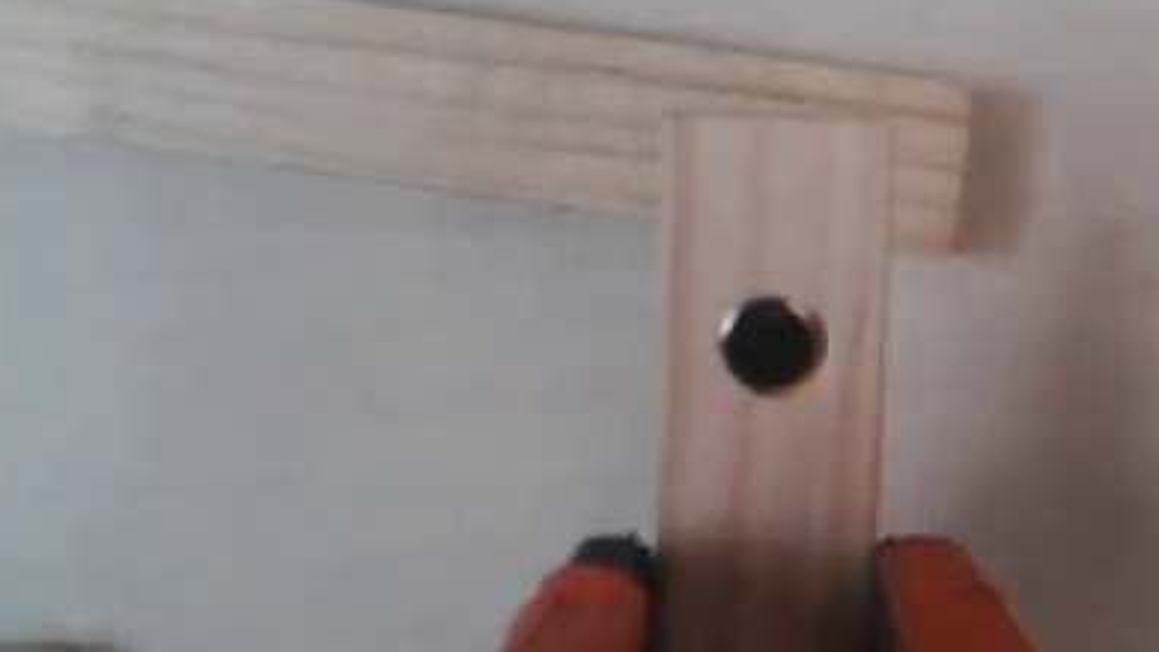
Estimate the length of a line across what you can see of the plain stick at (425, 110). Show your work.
Real size ≈ 1.8 cm
Opposite edges: (416, 181), (439, 10)
Size in pixels = √((439 − 416)² + (181 − 10)²) = 173 px
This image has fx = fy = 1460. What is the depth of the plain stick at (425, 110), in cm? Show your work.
Depth = focal length × real size / size in pixels = 1460 × 1.8 / 173 = 15.2 cm
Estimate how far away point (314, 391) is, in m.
0.154
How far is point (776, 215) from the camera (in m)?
0.102
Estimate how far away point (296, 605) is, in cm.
15.5
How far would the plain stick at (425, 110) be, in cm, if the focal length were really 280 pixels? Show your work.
Depth = focal length × real size / size in pixels = 280 × 1.8 / 173 = 2.9 cm
